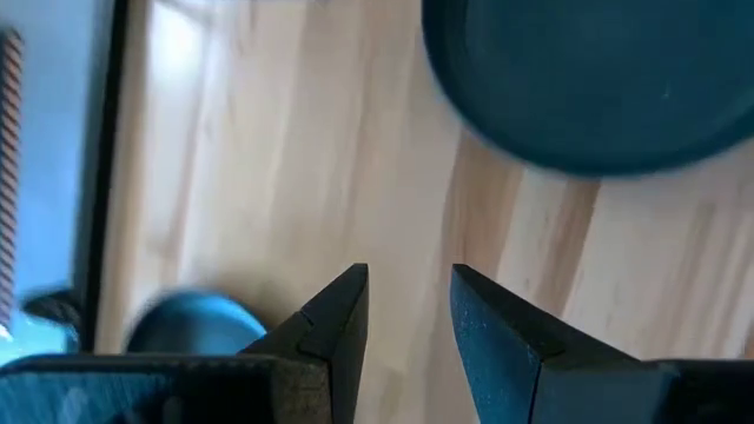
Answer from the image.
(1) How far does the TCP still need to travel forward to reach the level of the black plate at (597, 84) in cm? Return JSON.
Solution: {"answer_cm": 13.1}
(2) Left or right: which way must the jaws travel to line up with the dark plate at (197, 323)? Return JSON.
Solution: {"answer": "left"}
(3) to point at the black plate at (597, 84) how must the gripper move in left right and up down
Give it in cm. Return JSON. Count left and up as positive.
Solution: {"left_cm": -11.3, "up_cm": 5.2}
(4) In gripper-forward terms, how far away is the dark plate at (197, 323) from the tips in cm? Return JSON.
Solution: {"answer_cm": 18.6}
